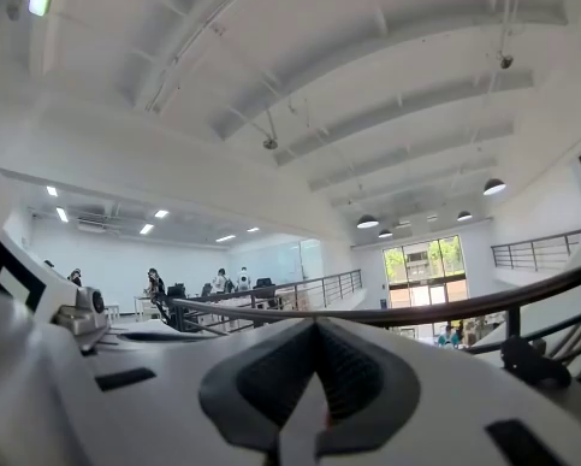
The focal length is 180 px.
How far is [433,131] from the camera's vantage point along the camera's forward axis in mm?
2936

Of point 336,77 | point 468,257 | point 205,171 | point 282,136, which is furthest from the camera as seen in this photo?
point 468,257

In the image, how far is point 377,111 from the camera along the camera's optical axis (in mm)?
2731

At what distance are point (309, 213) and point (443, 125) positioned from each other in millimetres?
3981

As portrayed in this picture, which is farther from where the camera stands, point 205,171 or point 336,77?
point 205,171

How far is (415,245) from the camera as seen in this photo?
5.708m

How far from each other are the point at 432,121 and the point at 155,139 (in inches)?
191.07

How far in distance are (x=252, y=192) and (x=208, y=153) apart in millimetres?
1084

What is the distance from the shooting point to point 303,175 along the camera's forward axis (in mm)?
4813

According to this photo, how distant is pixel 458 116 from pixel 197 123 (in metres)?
4.940

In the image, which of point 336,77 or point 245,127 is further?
point 245,127

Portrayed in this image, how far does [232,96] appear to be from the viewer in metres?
2.315

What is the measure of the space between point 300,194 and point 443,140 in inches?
155.08

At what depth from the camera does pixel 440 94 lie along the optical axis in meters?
2.044

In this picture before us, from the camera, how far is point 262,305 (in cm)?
368.4

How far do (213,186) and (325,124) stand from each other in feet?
7.642

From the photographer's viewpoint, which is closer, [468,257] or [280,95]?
[280,95]

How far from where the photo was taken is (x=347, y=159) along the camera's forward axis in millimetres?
4182

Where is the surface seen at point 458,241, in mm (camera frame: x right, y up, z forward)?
(5989, -346, 4907)

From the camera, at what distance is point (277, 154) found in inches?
159.70

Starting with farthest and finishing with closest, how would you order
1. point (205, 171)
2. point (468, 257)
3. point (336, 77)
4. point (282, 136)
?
point (468, 257) > point (282, 136) > point (205, 171) > point (336, 77)

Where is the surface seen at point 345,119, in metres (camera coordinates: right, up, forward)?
(1.002, 2.164, 3.007)

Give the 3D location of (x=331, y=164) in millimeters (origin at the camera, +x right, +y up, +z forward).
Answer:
(1003, 1735, 4322)
